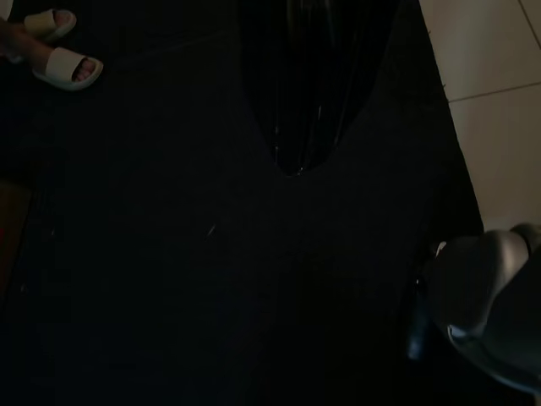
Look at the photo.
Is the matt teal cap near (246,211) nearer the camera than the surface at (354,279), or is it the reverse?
Can't see any matt teal cap.
